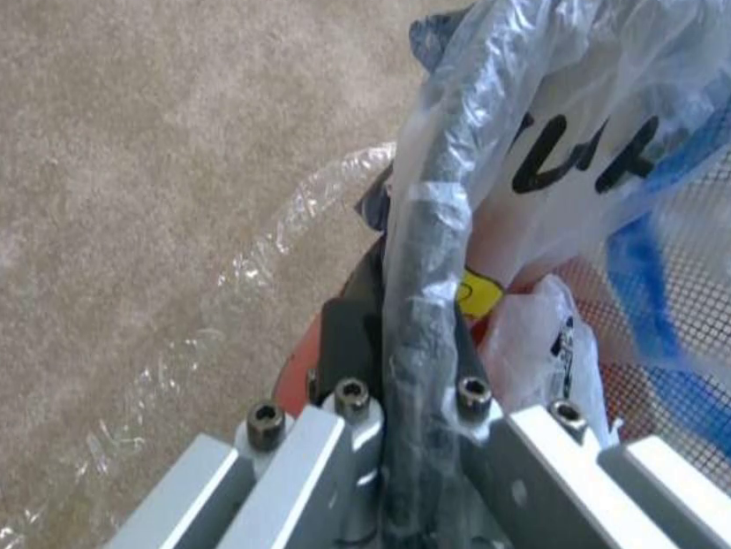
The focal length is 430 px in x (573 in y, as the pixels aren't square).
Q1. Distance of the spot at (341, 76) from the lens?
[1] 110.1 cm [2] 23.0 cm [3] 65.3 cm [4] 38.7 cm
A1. [3] 65.3 cm

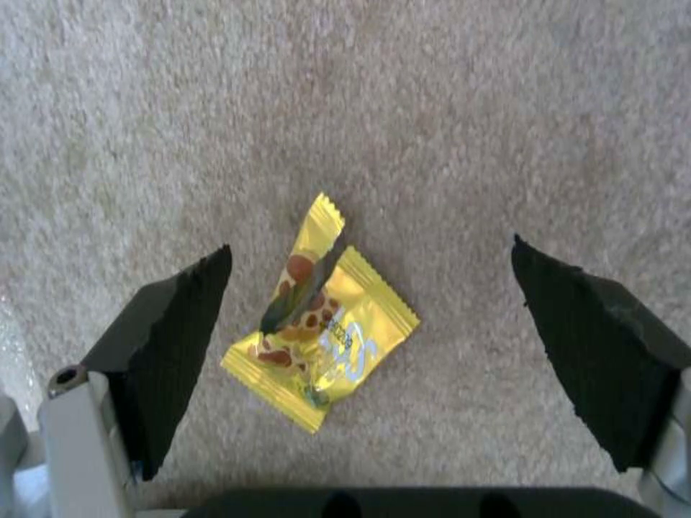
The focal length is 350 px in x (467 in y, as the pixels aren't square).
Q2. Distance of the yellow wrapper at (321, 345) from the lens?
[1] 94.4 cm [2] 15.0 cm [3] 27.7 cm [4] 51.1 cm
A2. [2] 15.0 cm

